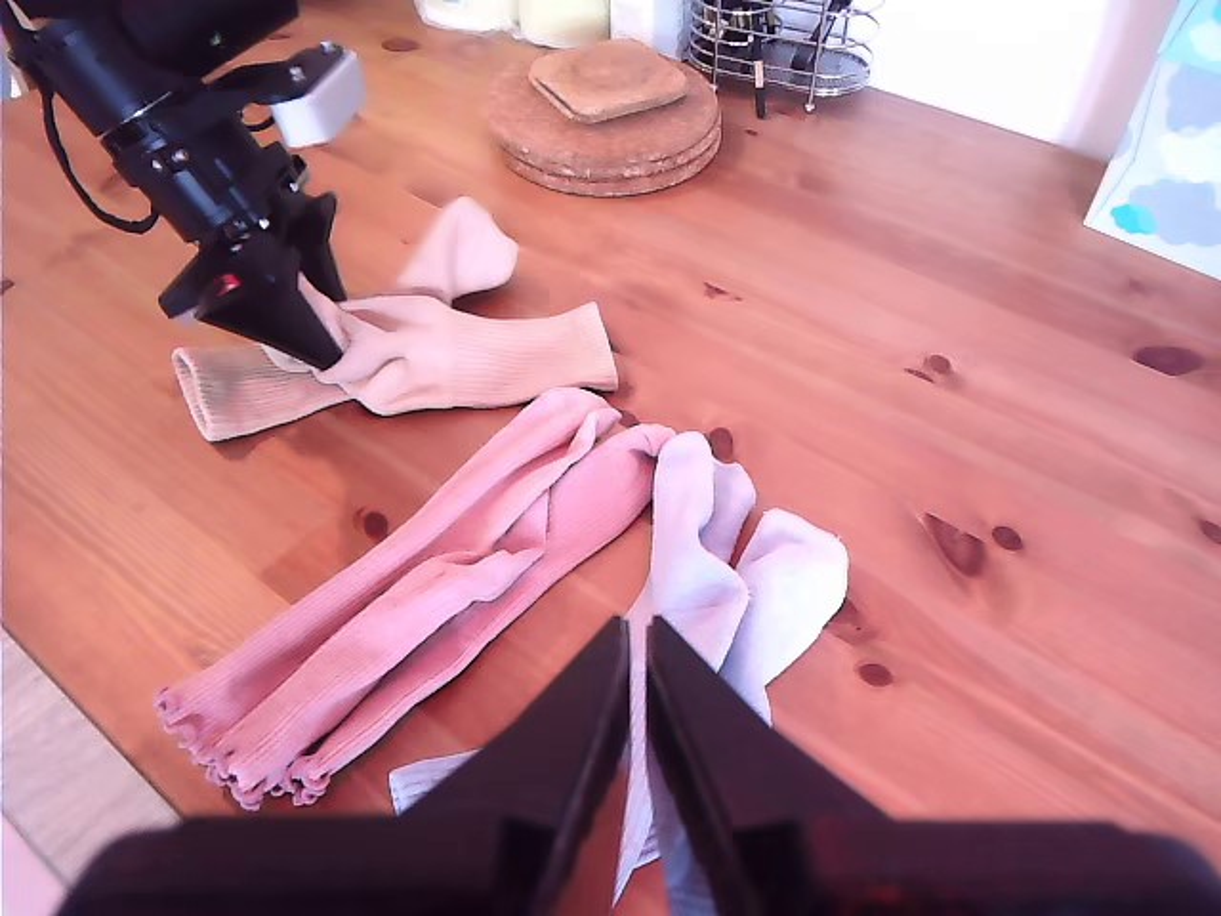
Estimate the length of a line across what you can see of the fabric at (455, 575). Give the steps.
Actual span ≈ 24.0 cm
Opposite edges: (207, 770), (647, 426)
Span in the image = √((647 - 207)² + (770 - 426)²) = 559 px
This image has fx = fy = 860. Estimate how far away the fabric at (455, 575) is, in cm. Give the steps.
Distance = focal length × actual span / span in the image = 860 × 24.0 / 559 = 36.9 cm
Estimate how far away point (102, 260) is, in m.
0.574
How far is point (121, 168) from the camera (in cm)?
40.2
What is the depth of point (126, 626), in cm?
38.8
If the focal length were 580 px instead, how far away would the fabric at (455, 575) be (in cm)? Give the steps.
Distance = focal length × actual span / span in the image = 580 × 24.0 / 559 = 24.9 cm
